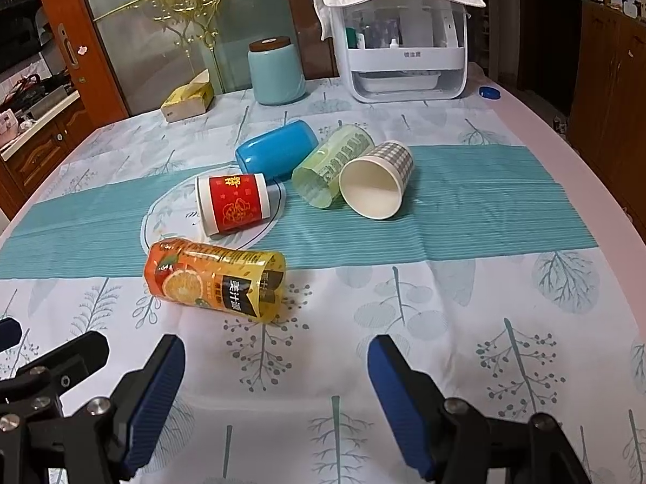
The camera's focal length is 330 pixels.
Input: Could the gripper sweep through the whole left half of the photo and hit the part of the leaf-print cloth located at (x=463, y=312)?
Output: no
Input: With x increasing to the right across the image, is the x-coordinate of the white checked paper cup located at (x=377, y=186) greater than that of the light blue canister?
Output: yes
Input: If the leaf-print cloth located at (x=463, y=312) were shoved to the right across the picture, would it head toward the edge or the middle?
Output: the edge
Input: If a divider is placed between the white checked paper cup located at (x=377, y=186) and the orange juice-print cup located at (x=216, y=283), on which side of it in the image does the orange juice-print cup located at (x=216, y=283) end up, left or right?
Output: left
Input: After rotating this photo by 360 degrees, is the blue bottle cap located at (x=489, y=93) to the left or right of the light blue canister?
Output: right
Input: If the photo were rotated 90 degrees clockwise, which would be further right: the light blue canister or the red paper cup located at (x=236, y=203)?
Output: the light blue canister
